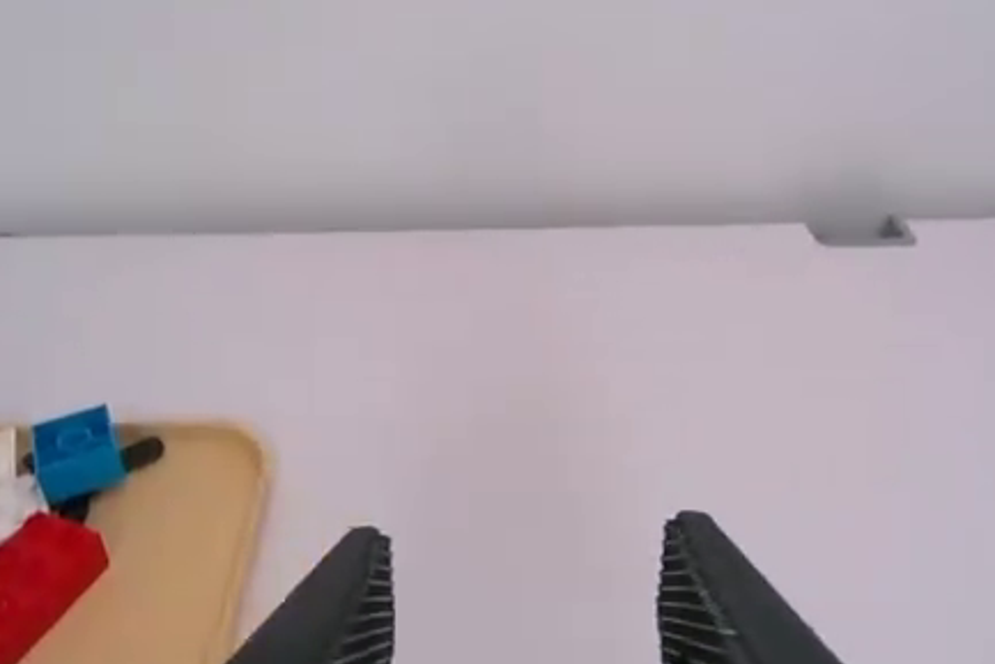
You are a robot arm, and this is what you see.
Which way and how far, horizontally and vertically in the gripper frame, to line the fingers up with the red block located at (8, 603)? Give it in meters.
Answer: Go 0.187 meters to the left and 0.185 meters down.
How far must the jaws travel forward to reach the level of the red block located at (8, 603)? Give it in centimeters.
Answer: Estimated 16.1 centimeters.
